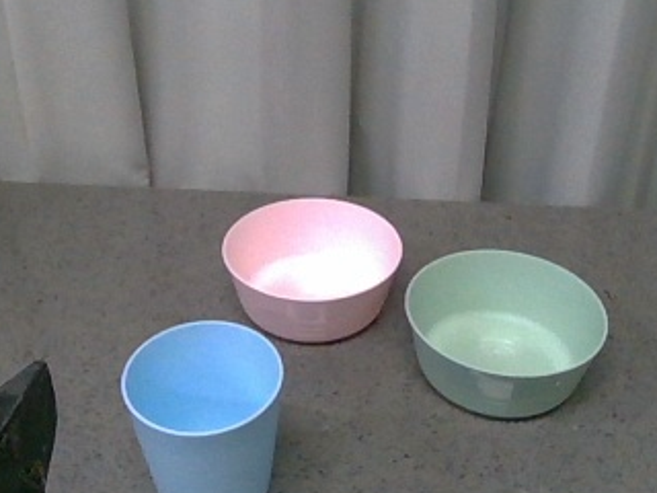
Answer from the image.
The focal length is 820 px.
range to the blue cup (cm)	44.2
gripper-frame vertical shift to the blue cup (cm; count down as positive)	+23.8
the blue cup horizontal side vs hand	left
